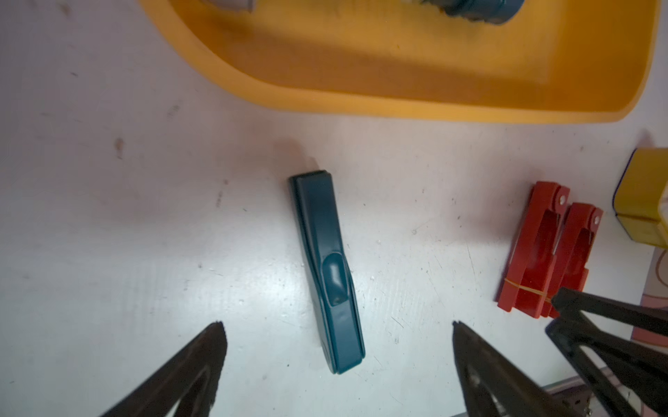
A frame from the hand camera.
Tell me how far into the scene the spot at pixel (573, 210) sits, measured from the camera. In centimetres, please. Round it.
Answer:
29
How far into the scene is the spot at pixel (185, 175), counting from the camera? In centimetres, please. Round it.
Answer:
14
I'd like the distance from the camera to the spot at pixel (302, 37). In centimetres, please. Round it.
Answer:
15
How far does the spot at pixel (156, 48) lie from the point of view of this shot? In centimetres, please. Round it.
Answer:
13
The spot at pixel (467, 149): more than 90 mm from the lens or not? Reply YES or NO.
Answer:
YES
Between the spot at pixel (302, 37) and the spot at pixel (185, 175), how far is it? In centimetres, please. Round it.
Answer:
11
